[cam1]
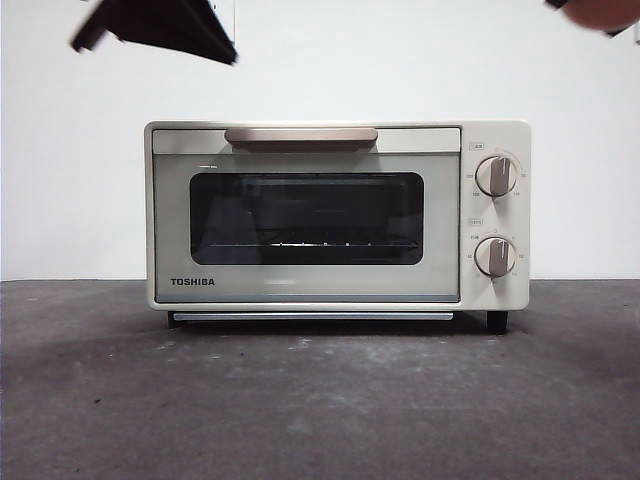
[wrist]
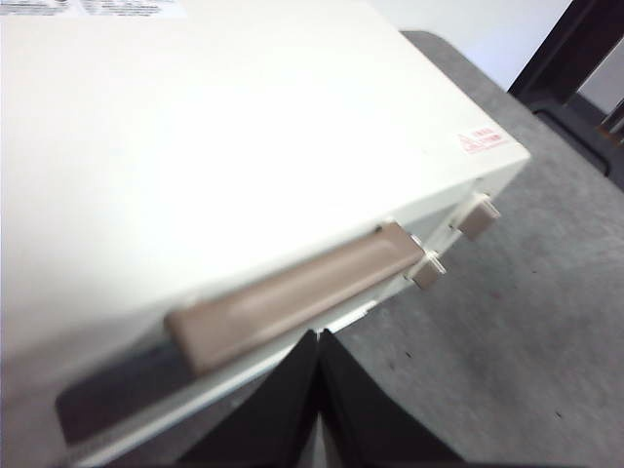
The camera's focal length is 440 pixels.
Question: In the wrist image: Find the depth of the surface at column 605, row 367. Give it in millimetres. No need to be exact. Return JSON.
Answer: {"value_mm": 511}

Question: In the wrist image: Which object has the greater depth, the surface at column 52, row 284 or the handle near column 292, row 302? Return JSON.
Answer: {"value": "handle near column 292, row 302"}

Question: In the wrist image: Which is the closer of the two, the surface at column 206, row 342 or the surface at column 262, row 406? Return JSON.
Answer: {"value": "surface at column 262, row 406"}

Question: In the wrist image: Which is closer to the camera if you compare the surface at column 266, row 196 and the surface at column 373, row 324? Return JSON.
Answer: {"value": "surface at column 266, row 196"}

